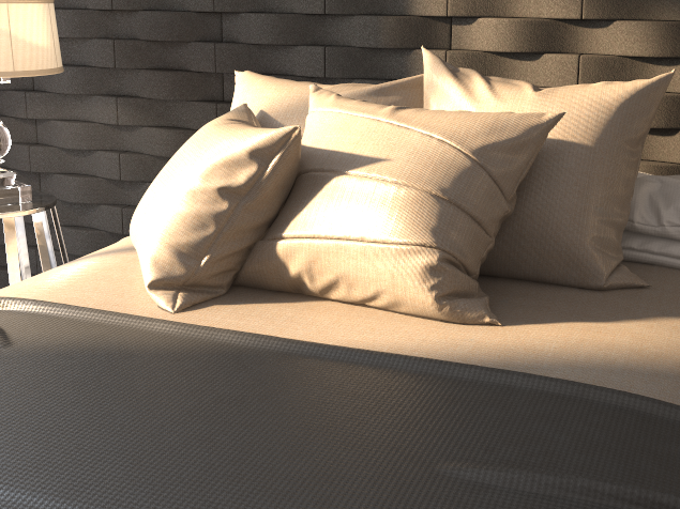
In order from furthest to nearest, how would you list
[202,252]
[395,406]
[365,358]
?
[202,252] → [365,358] → [395,406]

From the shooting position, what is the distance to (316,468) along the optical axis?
1284 millimetres

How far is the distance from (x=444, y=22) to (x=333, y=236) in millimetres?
1168

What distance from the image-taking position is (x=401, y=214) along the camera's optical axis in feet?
6.17

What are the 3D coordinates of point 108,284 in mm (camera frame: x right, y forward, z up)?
(-514, 2131, -67)

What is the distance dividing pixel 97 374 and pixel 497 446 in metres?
0.68

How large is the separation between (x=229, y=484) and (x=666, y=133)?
73.4 inches

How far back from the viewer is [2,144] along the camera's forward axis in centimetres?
294

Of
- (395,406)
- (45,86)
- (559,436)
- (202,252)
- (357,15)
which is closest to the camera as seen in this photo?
(559,436)

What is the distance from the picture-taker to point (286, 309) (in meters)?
1.96

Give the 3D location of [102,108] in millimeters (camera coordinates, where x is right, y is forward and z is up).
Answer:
(-842, 3359, 520)

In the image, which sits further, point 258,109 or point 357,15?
point 357,15

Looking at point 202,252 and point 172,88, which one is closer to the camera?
point 202,252

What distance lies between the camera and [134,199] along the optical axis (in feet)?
11.3

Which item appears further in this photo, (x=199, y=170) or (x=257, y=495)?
(x=199, y=170)

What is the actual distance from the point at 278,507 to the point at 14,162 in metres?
2.72

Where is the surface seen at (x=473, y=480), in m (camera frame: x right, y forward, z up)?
(0.18, 1.25, -0.30)

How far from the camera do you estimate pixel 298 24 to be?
9.81 feet

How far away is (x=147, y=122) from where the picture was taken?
10.9 ft

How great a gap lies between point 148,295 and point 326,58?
121 centimetres

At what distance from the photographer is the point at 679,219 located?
87.9 inches

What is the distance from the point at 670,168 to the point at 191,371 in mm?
1637

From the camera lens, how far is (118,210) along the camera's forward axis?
3426 millimetres
